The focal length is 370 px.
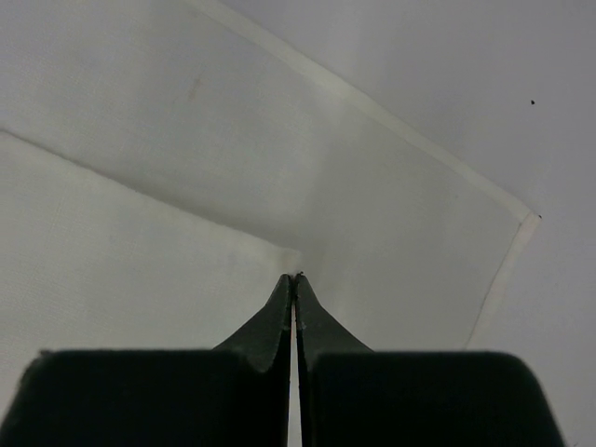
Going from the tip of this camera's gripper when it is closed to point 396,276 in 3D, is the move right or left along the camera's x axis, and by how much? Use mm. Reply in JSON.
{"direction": "right", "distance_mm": 58}

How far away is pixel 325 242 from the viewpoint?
193 mm

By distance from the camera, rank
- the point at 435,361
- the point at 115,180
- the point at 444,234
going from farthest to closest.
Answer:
the point at 444,234 → the point at 115,180 → the point at 435,361

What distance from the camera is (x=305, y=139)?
18.8 cm

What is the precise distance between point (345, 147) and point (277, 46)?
6.1cm

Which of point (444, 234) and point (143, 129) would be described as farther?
point (444, 234)

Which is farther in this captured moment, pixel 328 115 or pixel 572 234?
pixel 572 234

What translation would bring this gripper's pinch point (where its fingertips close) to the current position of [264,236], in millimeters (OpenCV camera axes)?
(-15, -15, 38)

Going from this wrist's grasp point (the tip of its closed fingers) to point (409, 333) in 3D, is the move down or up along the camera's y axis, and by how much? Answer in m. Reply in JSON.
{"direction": "down", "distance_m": 0.042}

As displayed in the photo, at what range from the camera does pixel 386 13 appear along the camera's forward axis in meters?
0.19

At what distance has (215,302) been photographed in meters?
0.18

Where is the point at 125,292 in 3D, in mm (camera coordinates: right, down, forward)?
(-82, 33, 174)

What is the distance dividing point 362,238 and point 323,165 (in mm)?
45

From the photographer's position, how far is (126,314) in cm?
17.4

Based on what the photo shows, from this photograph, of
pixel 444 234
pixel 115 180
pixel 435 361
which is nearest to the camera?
pixel 435 361

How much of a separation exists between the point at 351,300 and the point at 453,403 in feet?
0.56

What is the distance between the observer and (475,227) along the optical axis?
212 millimetres

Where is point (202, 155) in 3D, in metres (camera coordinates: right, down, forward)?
(-0.046, -0.033, 0.178)

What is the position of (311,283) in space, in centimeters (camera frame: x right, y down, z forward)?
(0.8, 3.1, 19.3)

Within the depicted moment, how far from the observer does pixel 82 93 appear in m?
0.17

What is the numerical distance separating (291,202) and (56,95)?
0.12m

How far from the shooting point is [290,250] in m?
0.19

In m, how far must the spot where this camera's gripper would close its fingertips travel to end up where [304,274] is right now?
0.04

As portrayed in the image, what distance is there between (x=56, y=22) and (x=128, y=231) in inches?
3.89

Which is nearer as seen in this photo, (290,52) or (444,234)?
(290,52)

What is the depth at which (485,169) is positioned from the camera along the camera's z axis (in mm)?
212

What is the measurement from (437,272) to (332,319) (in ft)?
0.43
